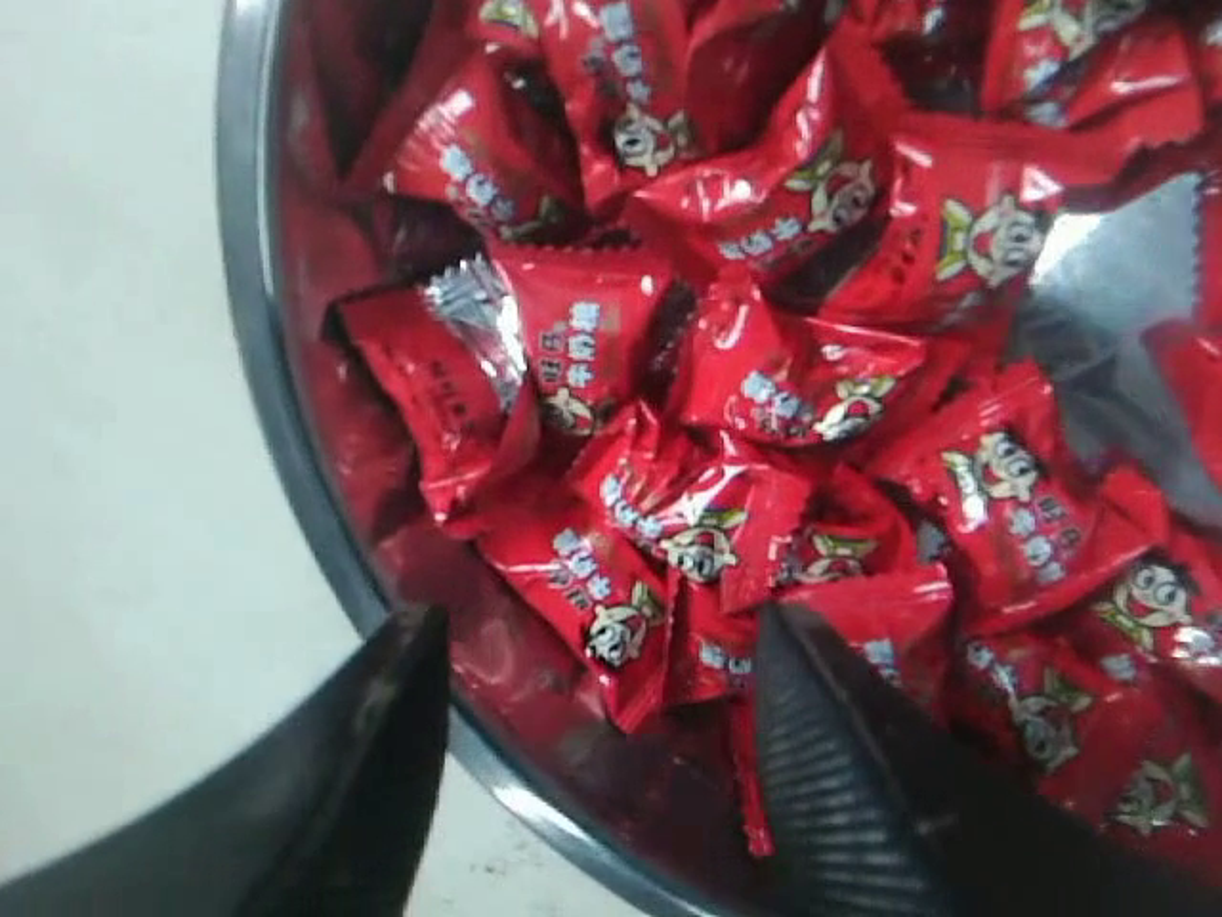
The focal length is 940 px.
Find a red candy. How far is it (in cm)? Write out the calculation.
Location: (579, 574)
Endpoints: (510, 489), (662, 680)
Size in the image = sqrt((662 - 510)^2 + (680 - 489)^2) = 244 px
Real size ≈ 4.3 cm
Distance from the camera = focal length * real size / size in the image = 940 * 4.3 / 244 = 16.6 cm
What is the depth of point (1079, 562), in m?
0.140
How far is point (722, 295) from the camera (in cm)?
14.2
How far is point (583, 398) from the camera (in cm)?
15.2
